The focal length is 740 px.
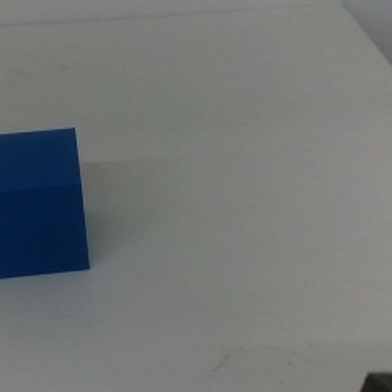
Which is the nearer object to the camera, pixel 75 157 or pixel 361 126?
pixel 75 157

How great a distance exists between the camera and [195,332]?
0.320m

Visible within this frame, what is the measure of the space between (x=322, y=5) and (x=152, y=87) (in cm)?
20.5

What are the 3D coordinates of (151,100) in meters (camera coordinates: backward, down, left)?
(-0.500, -0.064, 0.030)

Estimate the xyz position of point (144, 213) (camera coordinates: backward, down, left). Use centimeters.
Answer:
(-39.3, 0.9, 2.7)

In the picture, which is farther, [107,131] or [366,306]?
[107,131]

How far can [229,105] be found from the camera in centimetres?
49.6

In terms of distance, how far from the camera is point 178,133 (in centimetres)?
46.4

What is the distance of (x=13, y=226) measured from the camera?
32.9cm

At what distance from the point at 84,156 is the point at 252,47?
19.3 cm

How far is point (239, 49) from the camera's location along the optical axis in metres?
0.571

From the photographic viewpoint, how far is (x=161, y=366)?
0.993ft

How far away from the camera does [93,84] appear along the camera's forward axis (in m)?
0.523

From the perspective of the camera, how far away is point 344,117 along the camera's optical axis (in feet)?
1.584

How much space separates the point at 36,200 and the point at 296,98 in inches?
9.24

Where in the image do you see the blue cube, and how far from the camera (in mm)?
(28, 203), 323 mm

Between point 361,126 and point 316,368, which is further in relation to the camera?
point 361,126

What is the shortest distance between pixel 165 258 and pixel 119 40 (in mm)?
279
